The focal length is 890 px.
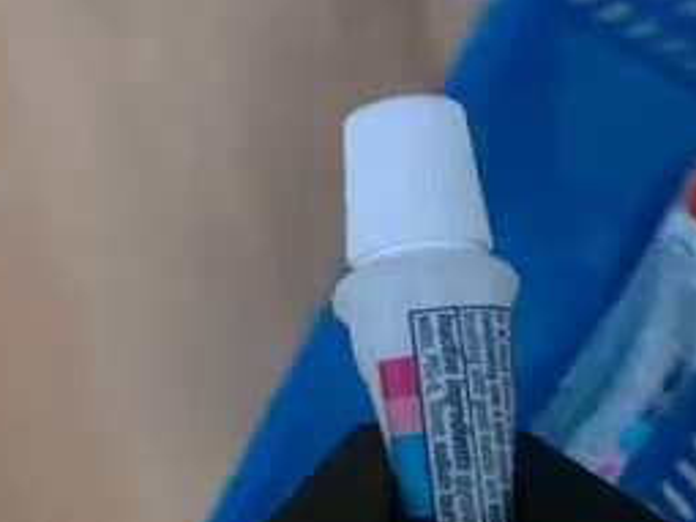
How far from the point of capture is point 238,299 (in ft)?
0.676

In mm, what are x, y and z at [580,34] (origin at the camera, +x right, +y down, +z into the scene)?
(50, -48, 192)

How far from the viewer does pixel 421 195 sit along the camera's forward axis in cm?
9.0

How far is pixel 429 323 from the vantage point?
0.282ft

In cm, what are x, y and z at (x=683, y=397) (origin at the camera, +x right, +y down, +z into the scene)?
(7.8, 3.2, 20.2)

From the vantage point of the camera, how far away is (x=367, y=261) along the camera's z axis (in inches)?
3.59

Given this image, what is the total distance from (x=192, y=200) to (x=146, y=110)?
22 mm

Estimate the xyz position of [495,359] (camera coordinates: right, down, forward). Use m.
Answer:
(0.015, 0.010, 0.086)

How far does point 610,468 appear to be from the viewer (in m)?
0.194

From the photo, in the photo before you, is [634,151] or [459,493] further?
[634,151]

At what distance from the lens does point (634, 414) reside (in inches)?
7.58

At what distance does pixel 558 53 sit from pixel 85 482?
150 millimetres

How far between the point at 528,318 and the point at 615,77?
0.187ft

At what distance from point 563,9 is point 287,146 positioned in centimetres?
6.5

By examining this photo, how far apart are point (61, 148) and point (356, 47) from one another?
0.068 metres

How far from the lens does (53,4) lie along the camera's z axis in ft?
0.624

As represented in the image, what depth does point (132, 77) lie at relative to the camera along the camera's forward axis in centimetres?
19.4

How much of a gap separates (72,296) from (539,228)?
108mm

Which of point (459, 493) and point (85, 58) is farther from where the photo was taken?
point (85, 58)

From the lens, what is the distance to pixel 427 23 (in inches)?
7.59
